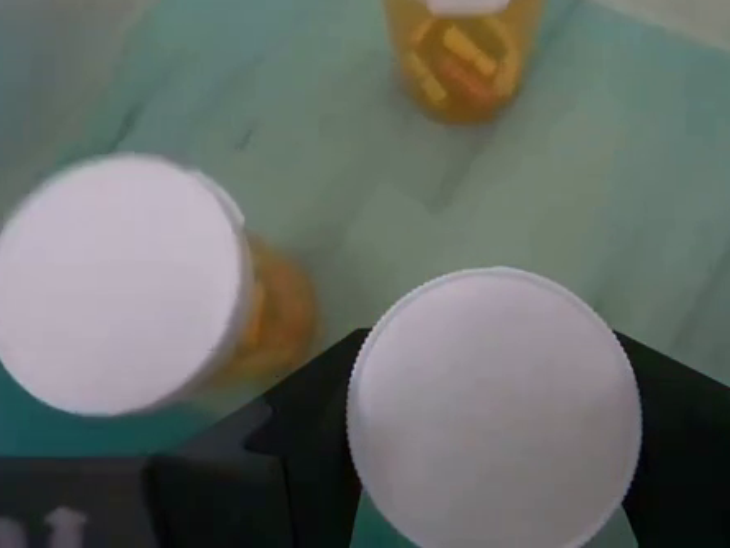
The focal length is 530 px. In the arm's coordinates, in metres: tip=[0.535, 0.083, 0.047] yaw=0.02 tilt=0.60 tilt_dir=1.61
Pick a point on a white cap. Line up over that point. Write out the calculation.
White cap: pixel (494, 411)
Spot straight below the gripper: (477, 350)
Error right in the picture ≈ 0.000 m
Error up in the picture ≈ -0.011 m
Picture right, in the arm's axes = (cos(yaw), sin(yaw)) = (cos(0.02), sin(0.02)) = (1.000, 0.020)
Picture up, in the arm's axes = (-sin(yaw), cos(yaw)) = (-0.020, 1.000)
Move = error right × picture right + error up × picture up = 0.000 × (1.000, 0.020) + (-0.011) × (-0.020, 1.000) = (0.000, -0.011) m
Goal = tip + move = (0.535, 0.083) + (0.000, -0.011) = (0.535, 0.072) m
Length of the move = √(0.000² + (-0.011)²) = 0.011 m
Lined up to begin with (within 0.02 m)? 0.011 < 0.02, so yes
